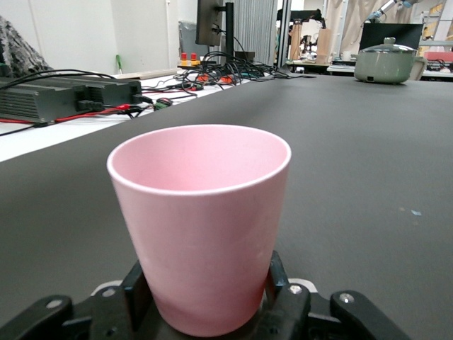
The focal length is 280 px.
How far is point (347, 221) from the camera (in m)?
0.222
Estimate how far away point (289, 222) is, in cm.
21.7
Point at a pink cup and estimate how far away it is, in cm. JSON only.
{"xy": [194, 227], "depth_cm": 8.5}
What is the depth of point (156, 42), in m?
2.524
